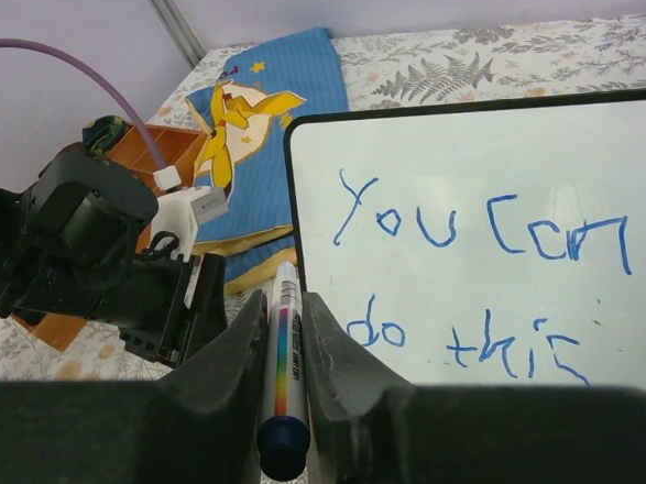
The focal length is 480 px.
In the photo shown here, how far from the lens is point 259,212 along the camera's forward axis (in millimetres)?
545

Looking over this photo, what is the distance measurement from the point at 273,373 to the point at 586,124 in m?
0.232

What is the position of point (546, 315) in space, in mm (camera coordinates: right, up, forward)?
(136, -45, 300)

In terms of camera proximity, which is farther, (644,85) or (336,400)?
(644,85)

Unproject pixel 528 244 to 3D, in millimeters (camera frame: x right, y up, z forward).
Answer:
(122, -2, 292)

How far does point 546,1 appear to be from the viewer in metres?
0.615

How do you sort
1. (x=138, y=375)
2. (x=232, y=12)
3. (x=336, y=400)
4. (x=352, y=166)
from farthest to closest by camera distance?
(x=232, y=12)
(x=138, y=375)
(x=352, y=166)
(x=336, y=400)

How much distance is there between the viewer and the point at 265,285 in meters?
0.515

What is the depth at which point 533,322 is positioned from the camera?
12.03 inches

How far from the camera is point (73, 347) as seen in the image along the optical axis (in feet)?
1.842

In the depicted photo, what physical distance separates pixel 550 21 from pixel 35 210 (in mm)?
637

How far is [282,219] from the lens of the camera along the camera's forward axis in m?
0.514

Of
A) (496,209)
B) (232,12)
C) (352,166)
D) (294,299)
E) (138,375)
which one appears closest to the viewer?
(294,299)

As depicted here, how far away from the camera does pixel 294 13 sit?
2.621 feet

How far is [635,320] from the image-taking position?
277 millimetres

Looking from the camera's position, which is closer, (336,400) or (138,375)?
(336,400)

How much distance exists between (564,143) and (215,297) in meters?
0.274

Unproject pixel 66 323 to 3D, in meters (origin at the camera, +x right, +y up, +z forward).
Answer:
(-0.312, -0.100, 0.555)

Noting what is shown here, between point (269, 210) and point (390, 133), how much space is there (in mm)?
251

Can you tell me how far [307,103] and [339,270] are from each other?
38.7 centimetres

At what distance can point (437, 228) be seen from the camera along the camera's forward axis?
317mm

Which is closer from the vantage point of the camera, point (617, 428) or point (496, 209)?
point (617, 428)

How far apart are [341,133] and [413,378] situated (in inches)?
7.50
